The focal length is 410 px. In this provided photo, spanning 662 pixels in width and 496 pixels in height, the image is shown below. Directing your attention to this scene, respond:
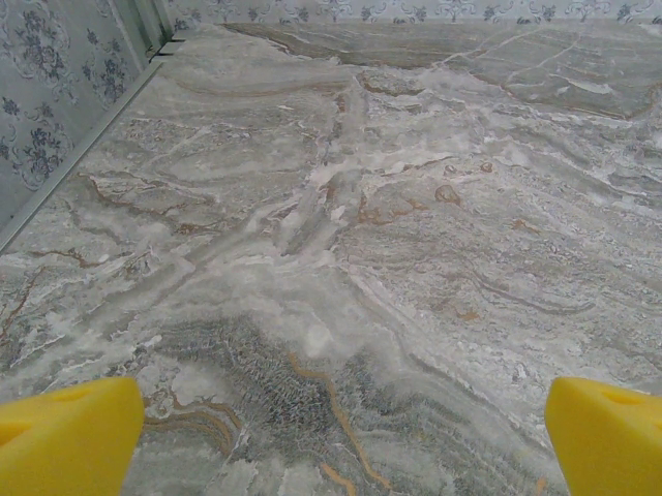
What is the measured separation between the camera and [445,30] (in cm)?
35.1

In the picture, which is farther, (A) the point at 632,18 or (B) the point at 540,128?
(A) the point at 632,18

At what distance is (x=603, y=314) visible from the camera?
0.563ft

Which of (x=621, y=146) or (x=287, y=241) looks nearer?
(x=287, y=241)

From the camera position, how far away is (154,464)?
0.15 metres

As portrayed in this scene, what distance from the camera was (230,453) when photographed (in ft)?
0.48

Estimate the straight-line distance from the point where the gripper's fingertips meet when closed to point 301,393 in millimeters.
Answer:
71

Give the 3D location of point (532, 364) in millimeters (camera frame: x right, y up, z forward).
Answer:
(78, -46, 160)

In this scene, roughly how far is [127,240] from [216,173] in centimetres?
6.5

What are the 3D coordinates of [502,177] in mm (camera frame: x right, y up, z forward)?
(94, 41, 229)

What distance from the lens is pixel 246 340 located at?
0.17m

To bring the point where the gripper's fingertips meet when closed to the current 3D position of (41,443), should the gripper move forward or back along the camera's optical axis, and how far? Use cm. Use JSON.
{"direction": "back", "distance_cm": 2.8}

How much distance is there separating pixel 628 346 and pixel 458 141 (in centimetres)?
14.6

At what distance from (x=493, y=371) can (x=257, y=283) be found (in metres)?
0.11

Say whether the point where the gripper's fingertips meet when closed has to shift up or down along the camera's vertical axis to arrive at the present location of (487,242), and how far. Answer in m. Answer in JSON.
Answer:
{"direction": "up", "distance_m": 0.038}

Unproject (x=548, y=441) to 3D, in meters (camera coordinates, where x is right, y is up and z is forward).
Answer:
(0.075, -0.068, 0.142)

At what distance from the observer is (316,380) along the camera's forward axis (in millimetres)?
162

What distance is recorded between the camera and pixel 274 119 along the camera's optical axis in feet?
0.92

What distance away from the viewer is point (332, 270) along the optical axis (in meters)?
0.20

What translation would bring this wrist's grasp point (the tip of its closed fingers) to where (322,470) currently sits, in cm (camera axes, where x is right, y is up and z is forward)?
(-0.6, -4.3, 4.8)

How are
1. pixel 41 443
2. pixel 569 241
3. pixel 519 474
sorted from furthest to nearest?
1. pixel 569 241
2. pixel 519 474
3. pixel 41 443

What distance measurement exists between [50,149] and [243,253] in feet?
0.79

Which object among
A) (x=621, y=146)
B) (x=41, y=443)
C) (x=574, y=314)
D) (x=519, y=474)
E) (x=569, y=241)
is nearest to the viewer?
(x=41, y=443)

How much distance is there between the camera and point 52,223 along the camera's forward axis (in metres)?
0.23

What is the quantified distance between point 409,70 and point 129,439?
0.30 meters

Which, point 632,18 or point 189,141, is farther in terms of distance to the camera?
point 632,18
